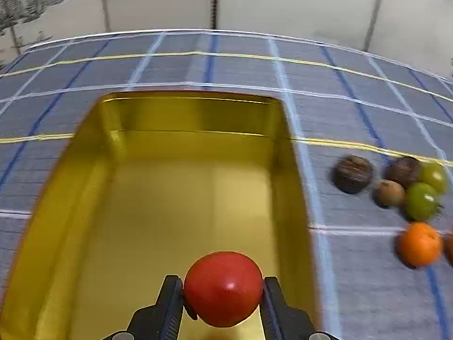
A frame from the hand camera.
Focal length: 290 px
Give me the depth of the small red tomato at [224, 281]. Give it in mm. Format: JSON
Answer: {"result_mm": 100}
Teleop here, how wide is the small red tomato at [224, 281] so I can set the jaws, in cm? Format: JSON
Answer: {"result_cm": 2.9}
